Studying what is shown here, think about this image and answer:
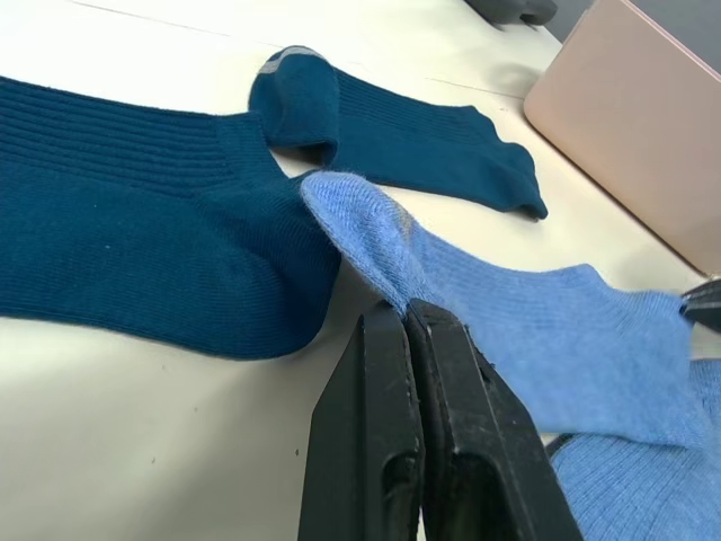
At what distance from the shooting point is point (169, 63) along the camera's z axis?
0.18 m

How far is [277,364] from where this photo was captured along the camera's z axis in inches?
4.77

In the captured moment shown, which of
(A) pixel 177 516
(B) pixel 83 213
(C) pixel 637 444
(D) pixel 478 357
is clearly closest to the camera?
(D) pixel 478 357

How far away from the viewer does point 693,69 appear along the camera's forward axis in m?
0.29

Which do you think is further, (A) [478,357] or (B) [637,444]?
(B) [637,444]

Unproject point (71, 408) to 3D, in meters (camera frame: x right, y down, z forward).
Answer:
(-0.061, 0.030, 0.094)

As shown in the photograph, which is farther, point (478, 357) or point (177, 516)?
point (177, 516)

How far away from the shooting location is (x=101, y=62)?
0.16 m

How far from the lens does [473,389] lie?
6.4cm

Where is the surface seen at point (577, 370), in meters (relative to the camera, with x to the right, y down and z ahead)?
(0.086, 0.041, 0.173)

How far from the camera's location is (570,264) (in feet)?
0.82

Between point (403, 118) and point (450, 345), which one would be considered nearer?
point (450, 345)

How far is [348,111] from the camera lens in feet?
0.73

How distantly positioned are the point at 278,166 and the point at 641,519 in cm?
17.0

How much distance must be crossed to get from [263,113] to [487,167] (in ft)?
0.47

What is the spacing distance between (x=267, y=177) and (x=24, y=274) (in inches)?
3.10

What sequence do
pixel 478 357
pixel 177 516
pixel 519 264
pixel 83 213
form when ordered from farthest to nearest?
pixel 519 264
pixel 83 213
pixel 177 516
pixel 478 357

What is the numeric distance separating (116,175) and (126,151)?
1.2 cm

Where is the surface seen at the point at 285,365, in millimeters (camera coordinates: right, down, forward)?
(-20, 27, 122)

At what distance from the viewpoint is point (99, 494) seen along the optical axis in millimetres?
89

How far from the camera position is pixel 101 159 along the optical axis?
5.19 inches

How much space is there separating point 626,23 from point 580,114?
64 millimetres

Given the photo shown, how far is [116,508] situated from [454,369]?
0.243ft
